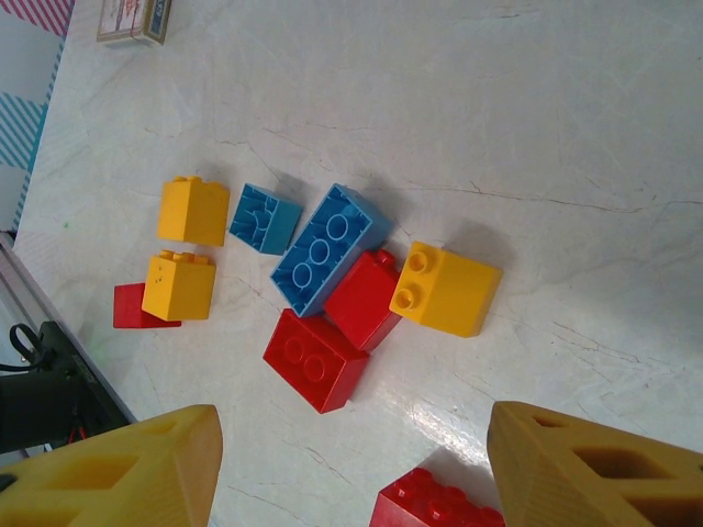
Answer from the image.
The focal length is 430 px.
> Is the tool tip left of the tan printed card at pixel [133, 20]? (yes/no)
No.
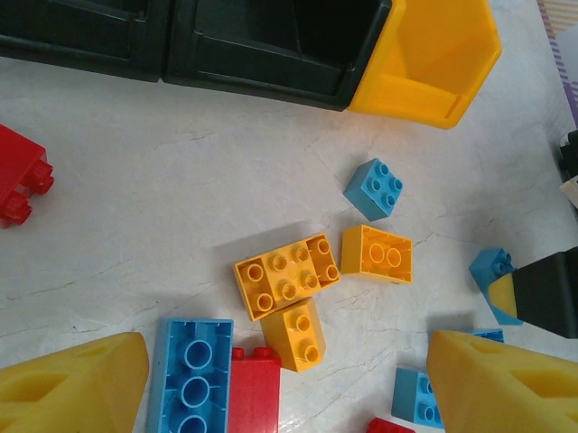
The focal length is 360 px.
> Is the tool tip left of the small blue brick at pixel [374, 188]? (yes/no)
Yes.
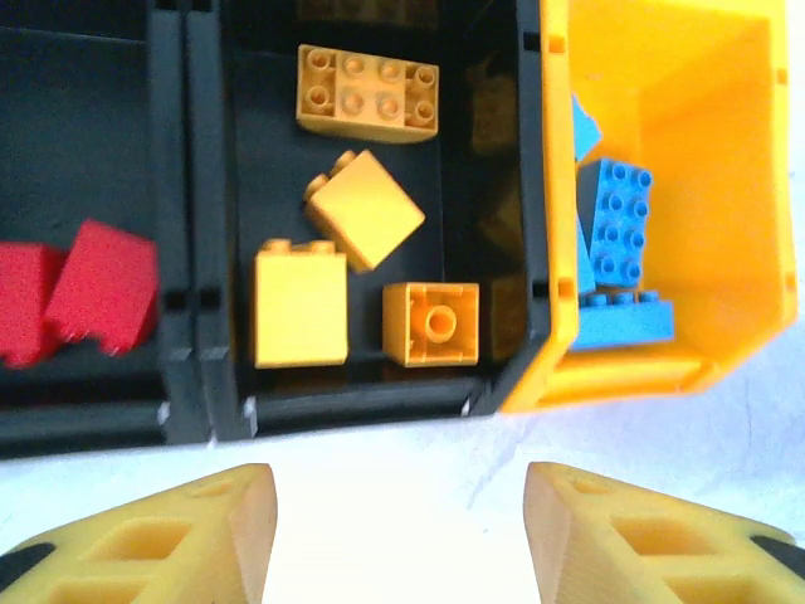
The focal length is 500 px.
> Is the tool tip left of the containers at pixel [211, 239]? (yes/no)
No.
